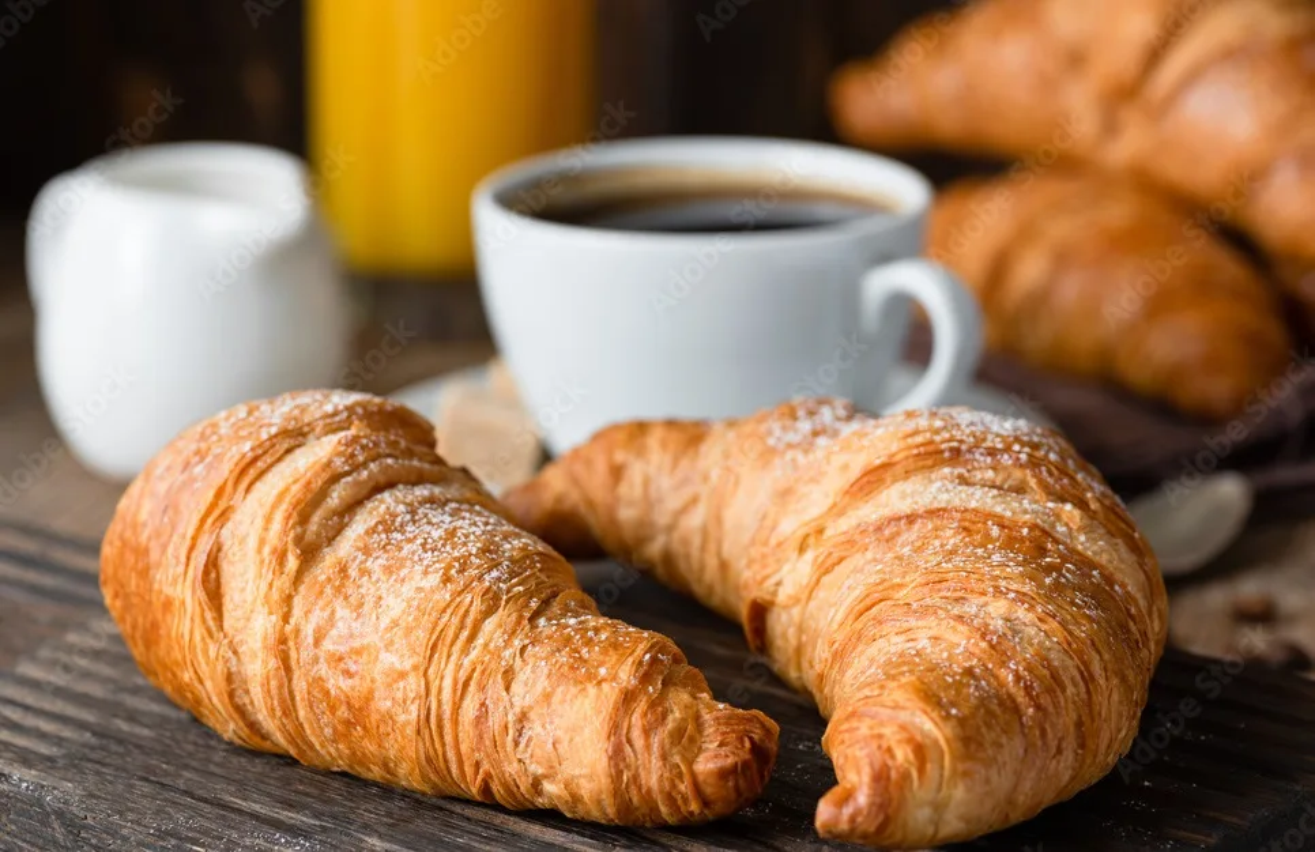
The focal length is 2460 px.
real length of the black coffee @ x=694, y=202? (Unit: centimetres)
~8.4 centimeters
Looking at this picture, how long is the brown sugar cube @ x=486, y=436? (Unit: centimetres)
~2.5 centimeters
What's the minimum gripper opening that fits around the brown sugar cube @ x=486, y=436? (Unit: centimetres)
~1.7 centimeters
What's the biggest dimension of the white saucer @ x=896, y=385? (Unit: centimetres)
~14.6 centimeters
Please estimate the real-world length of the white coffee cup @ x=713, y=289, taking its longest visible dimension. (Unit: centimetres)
~10.1 centimeters
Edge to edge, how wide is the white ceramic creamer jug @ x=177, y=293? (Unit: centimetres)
~7.3 centimeters
